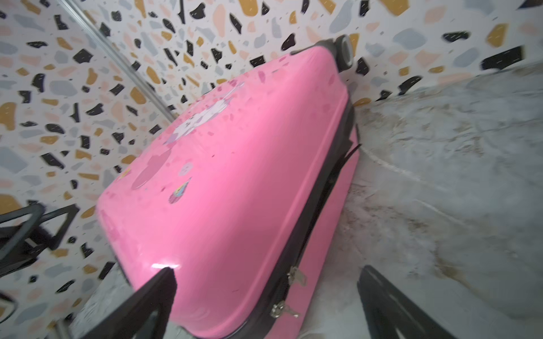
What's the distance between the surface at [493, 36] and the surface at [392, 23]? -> 0.174 m.
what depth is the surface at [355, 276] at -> 0.271 m.
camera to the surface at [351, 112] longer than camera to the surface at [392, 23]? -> No.
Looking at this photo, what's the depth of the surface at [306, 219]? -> 0.219 m.
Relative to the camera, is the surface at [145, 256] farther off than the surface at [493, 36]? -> No.
